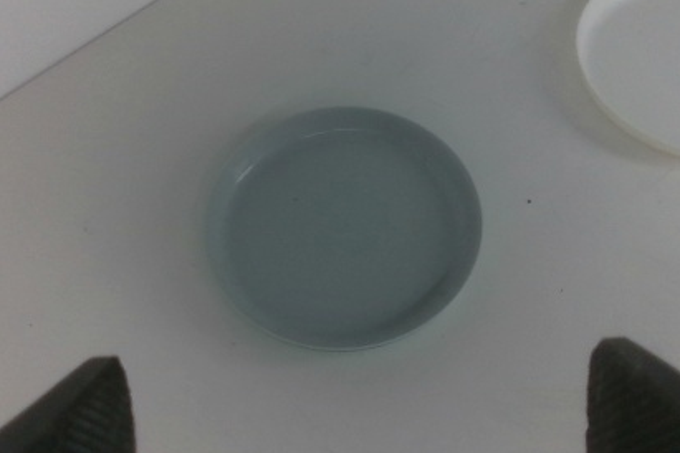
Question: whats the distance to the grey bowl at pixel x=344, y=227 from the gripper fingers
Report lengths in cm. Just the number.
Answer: 41.0

